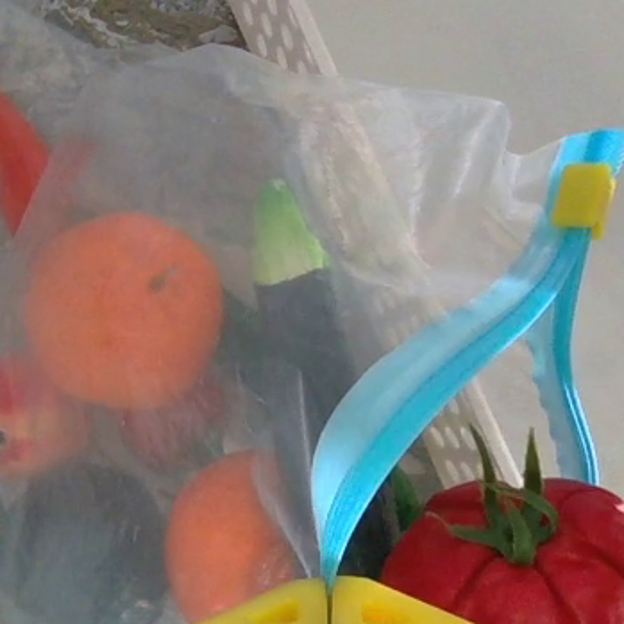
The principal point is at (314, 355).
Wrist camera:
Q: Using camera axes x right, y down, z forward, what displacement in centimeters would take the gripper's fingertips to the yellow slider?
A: (5.2, -6.7, 4.6)
